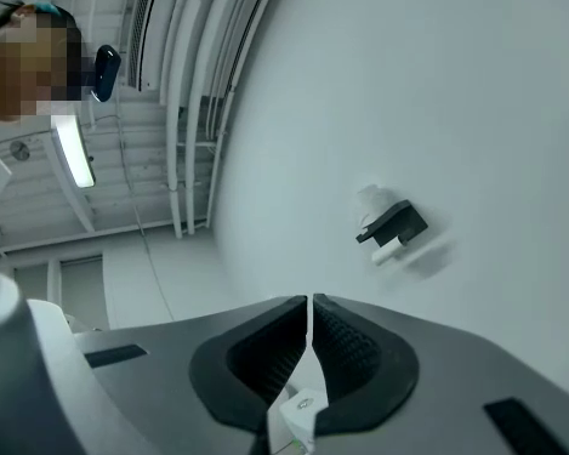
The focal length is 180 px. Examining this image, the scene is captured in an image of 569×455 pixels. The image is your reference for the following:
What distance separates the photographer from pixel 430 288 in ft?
1.43

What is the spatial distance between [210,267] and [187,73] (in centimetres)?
208.7

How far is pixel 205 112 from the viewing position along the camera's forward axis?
1521mm

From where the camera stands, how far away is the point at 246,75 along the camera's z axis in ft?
3.63

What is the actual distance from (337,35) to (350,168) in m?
0.55

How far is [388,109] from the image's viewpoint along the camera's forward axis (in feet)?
1.38

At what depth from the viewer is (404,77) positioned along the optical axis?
0.35 m

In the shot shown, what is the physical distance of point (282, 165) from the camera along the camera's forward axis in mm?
929

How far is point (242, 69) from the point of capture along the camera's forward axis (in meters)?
1.16

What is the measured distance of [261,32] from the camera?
865mm

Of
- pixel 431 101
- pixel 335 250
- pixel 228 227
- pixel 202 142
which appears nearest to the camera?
pixel 431 101

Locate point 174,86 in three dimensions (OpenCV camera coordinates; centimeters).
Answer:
(-80.0, -92.8, 96.7)

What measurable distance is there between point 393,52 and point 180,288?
103.54 inches

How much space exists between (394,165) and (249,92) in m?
1.17

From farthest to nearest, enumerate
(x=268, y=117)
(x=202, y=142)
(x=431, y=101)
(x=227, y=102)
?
(x=202, y=142)
(x=227, y=102)
(x=268, y=117)
(x=431, y=101)

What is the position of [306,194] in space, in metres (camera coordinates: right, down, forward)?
(0.097, -0.147, 0.813)

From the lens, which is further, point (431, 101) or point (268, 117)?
point (268, 117)

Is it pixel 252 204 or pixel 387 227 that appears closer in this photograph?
pixel 387 227

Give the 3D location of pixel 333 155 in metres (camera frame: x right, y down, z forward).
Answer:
(0.181, -0.269, 0.640)

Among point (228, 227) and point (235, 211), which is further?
point (228, 227)

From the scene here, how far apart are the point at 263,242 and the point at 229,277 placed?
124.3 centimetres

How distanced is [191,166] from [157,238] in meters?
1.32

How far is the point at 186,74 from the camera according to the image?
0.99m
